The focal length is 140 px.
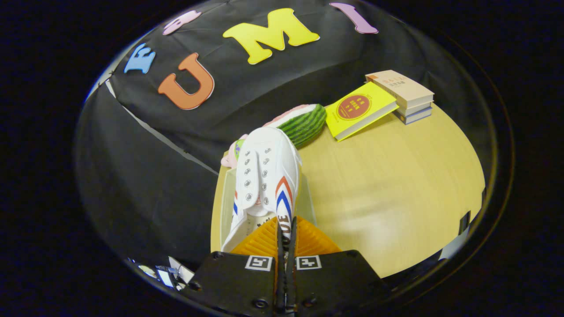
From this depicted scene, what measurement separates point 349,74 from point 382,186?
0.630 meters

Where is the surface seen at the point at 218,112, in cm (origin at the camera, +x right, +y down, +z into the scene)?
(-36.6, -29.6, 66.6)

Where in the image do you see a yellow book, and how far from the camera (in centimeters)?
[359,110], 41.7 centimeters

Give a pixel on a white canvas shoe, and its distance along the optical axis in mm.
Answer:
[264, 176], 162 mm

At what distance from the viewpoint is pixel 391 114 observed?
1.406 feet

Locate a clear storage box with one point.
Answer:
(224, 193)

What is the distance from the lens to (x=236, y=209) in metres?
0.150

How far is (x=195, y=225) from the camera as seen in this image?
0.747 metres

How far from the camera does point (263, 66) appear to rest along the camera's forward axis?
50.2 centimetres

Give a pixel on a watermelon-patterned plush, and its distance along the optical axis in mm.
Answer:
(304, 123), 466 mm

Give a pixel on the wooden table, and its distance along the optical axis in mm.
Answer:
(388, 189), 309 mm

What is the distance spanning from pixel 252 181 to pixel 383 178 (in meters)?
0.367

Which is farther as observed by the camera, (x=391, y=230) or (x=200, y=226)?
(x=200, y=226)

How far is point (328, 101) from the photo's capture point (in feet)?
2.212

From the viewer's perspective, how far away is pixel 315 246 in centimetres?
8.3

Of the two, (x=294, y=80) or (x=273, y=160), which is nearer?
(x=273, y=160)

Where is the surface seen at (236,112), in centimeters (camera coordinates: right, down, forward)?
(-26.1, -29.4, 68.3)

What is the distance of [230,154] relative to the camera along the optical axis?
0.576 meters

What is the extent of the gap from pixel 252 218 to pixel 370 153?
415mm

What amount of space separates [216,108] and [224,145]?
0.968 feet

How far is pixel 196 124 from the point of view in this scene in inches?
27.40

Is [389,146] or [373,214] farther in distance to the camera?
[389,146]
